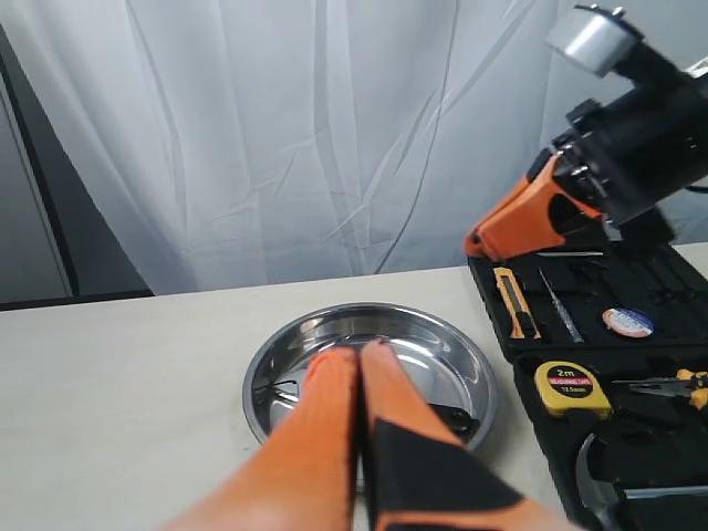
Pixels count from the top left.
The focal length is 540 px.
What is the direct line distance between the spot at (x=122, y=56) and the spot at (x=86, y=126)? Report lengths in m. About 0.113 metres
Looking at this photo, what's the depth of the spot at (x=235, y=219)? Report lengths in m. About 0.761 metres
Does the spot at (x=343, y=254) fall at a range of less than 1.2 metres from the camera? Yes
How far does the spot at (x=122, y=56) lie from the point of view of this shot? Report lengths in m. About 0.648 metres
What distance is there between the spot at (x=301, y=173) and the spot at (x=428, y=128)? Report lengths in m. About 0.183 metres
For this image, determine the depth of the spot at (x=428, y=128). Report lengths in m. About 0.737 metres
For this image, determine the depth of the spot at (x=86, y=126). Report lengths in m. About 0.703 metres
